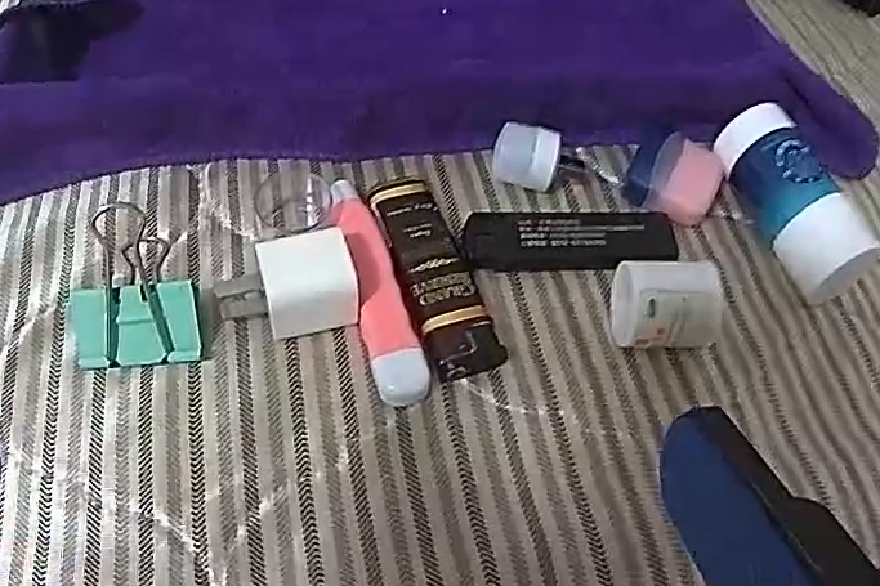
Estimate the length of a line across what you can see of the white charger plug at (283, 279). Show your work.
True span: about 3.2 cm
Opposite edges: (275, 239), (296, 337)
Span in the image = sqrt((296 - 275)^2 + (337 - 239)^2) = 100 px
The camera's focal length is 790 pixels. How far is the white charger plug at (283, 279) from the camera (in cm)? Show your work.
Depth = focal length * true span / span in the image = 790 * 3.2 / 100 = 25.3 cm
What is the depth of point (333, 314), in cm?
24.8
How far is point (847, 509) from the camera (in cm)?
20.0
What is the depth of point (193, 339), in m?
0.247
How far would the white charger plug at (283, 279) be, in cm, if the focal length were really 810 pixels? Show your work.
Depth = focal length * true span / span in the image = 810 * 3.2 / 100 = 25.9 cm
